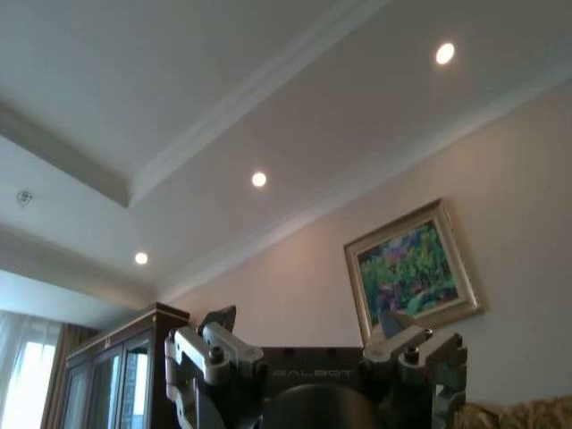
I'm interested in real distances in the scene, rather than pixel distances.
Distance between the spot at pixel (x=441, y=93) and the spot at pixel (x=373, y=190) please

About 0.73 m.

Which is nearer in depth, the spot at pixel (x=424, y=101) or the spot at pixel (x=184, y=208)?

The spot at pixel (x=424, y=101).

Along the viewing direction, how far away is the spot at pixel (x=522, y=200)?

About 1.85 m.

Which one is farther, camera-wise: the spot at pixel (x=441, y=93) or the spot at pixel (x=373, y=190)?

The spot at pixel (x=373, y=190).

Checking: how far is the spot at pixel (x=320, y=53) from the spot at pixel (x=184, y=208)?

About 1.55 m.

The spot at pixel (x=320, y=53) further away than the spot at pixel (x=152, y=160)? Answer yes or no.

No.

